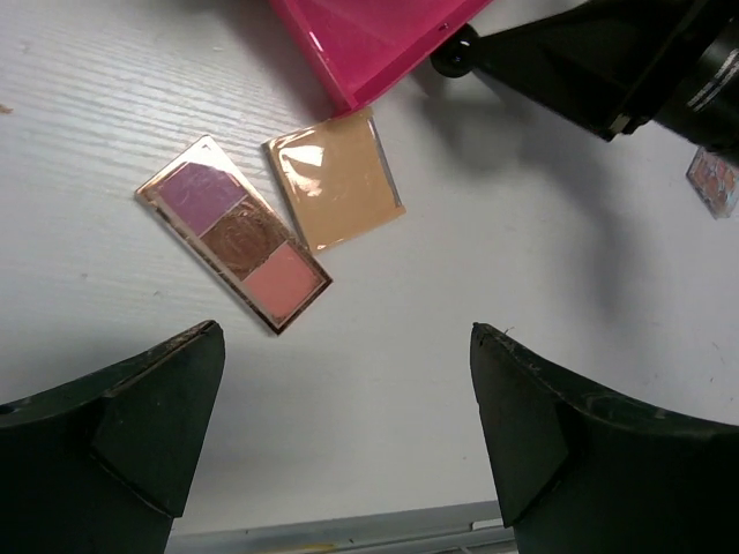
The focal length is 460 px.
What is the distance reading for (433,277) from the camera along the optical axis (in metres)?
0.31

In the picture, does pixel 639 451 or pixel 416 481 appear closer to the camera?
pixel 639 451

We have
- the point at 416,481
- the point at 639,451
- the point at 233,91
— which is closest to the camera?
the point at 639,451

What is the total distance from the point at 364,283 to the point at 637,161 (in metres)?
0.28

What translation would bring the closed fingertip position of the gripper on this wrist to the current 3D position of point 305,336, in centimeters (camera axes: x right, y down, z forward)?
(-2.8, 1.6, 12.1)

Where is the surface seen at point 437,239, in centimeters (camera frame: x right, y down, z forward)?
(5.1, -2.8, 30.5)

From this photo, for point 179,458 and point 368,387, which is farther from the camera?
point 368,387

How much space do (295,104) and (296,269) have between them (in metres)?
0.09

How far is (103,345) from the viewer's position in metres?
0.22

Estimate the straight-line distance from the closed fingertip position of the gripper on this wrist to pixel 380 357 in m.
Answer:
0.15

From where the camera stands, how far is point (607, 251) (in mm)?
382

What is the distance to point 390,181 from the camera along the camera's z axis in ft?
0.92

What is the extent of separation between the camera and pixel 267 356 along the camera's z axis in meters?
0.26

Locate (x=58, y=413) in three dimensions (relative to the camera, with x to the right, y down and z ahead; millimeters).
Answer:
(-49, 22, 73)

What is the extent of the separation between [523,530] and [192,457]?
0.09m

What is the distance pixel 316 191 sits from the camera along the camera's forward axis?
25.6 centimetres

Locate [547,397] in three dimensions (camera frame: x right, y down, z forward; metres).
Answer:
(0.035, 0.022, 0.085)

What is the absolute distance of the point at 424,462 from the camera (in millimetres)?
318

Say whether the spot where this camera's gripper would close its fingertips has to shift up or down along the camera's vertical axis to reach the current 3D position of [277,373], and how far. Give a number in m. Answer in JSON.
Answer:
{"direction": "down", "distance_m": 0.037}

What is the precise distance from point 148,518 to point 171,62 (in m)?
0.21

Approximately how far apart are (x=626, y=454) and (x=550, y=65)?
228 mm

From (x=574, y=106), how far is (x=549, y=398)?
205 millimetres

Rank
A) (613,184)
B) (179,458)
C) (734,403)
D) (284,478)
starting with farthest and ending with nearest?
1. (734,403)
2. (613,184)
3. (284,478)
4. (179,458)

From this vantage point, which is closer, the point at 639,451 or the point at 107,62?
the point at 639,451

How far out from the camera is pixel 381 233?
287 mm

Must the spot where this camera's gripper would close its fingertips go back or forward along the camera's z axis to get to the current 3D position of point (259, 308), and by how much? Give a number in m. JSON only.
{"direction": "forward", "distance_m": 0.103}

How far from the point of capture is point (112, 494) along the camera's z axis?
3.33 inches
